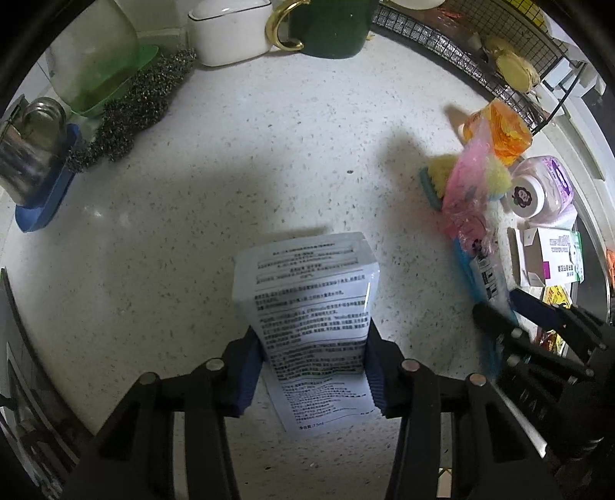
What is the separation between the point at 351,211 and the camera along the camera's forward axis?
0.517 ft

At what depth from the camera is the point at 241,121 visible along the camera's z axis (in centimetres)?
16.6

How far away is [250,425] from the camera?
122 millimetres

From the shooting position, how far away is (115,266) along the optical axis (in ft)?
0.44

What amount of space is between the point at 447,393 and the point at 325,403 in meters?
0.07

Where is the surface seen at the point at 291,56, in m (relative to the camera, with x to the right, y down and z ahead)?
(-0.021, -0.226, 0.191)

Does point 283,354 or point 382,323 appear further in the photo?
point 382,323

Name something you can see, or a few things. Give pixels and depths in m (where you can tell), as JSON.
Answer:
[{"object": "speckled worktop", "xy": [268, 153], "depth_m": 0.161}, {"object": "blue wrapper", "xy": [476, 277], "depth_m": 0.143}, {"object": "metal cup", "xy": [42, 185]}, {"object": "printed white carton", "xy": [307, 307], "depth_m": 0.086}]

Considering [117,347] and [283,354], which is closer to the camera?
[283,354]

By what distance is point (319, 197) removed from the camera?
0.16m

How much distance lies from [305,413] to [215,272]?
104 millimetres

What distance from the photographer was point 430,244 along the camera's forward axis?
159 mm

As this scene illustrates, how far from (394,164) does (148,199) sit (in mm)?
197

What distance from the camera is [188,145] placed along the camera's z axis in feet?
0.52

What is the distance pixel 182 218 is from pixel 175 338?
0.267 feet

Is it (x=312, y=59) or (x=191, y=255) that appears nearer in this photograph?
(x=191, y=255)

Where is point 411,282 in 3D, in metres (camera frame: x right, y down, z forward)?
(0.069, 0.017, 0.151)

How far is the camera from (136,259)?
0.446ft
